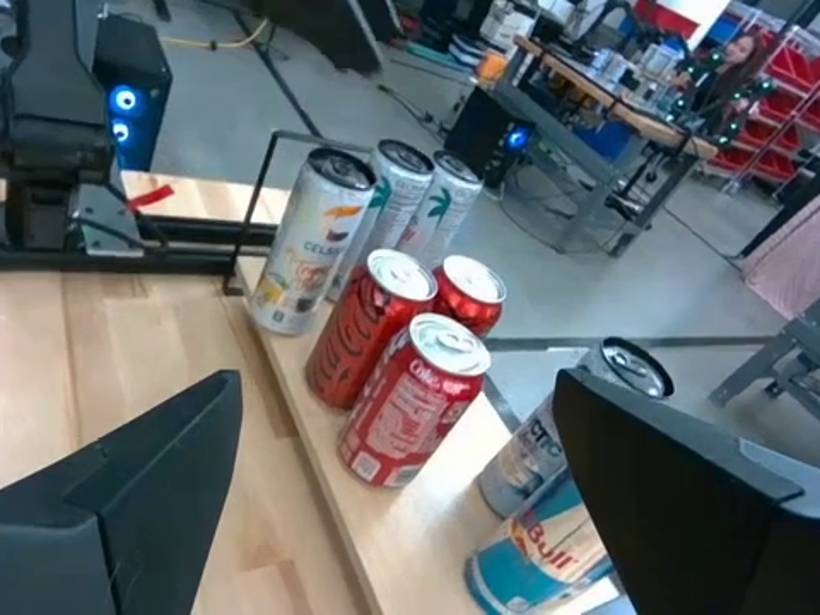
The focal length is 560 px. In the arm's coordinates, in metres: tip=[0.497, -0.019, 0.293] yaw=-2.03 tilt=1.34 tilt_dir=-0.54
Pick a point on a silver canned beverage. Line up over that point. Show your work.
Silver canned beverage: pixel (523, 472)
Going straight down, the gripper lands: below the image
Error right in the image ≈ 0.188 m
Error up in the image ≈ 0.181 m
Image right, in the arm's axes = (cos(yaw), sin(yaw)) = (cos(-2.03), sin(-2.03)) = (-0.443, -0.896)
Image up, in the arm's axes = (-sin(yaw), cos(yaw)) = (0.896, -0.443)
Move = error right × image right + error up × image up = 0.188 × (-0.443, -0.896) + 0.181 × (0.896, -0.443) = (0.079, -0.249) m
Goal = tip + move = (0.497, -0.019) + (0.079, -0.249) = (0.576, -0.268) m
Distance to move = √(0.079² + (-0.249)²) = 0.261 m
Lined up to begin with (within 0.02 m)? 0.261 ≥ 0.02, so no
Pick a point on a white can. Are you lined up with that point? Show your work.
White can: pixel (402, 163)
Going straight down, the gripper lands: below the image
Error right in the image ≈ 0.055 m
Error up in the image ≈ 0.374 m
Image right, in the arm's axes = (cos(yaw), sin(yaw)) = (cos(-2.03), sin(-2.03)) = (-0.443, -0.896)
Image up, in the arm's axes = (-sin(yaw), cos(yaw)) = (0.896, -0.443)
Move = error right × image right + error up × image up = 0.055 × (-0.443, -0.896) + 0.374 × (0.896, -0.443) = (0.311, -0.215) m
Goal = tip + move = (0.497, -0.019) + (0.311, -0.215) = (0.808, -0.234) m
Distance to move = √(0.311² + (-0.215)²) = 0.378 m
Lined up (within 0.02 m)? 0.378 ≥ 0.02, so no
